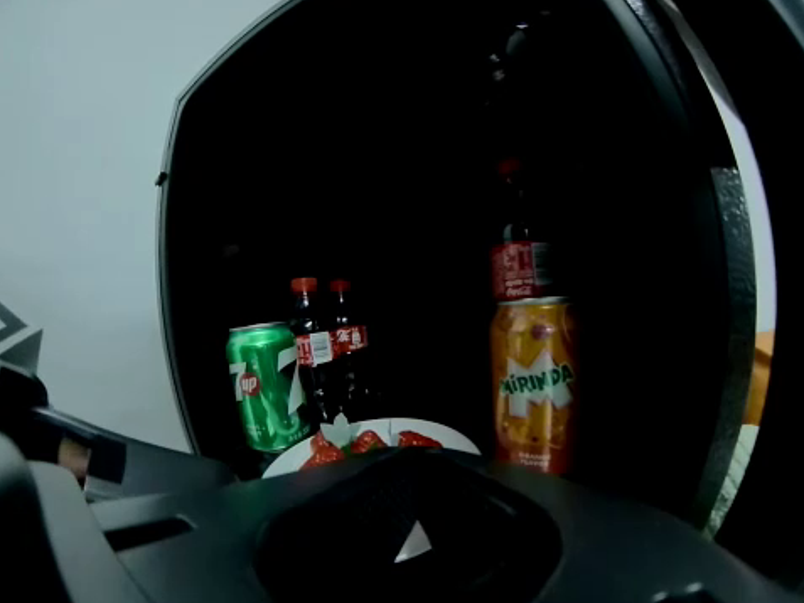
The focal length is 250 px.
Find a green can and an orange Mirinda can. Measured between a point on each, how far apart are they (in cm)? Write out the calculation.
Green can: at (262, 354), depth ≈ 18.9 cm
Orange Mirinda can: at (531, 336), depth ≈ 13.5 cm
Gap in the image plane ≈ 19.3 cm
Depth gap = 18.9 - 13.5 = 5.4 cm
Distance = √(gap in the image plane² + depth gap²) = √(19.3² + 5.4²) = 20.0 cm
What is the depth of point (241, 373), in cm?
18.5
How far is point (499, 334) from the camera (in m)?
0.151
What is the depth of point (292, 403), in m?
0.205
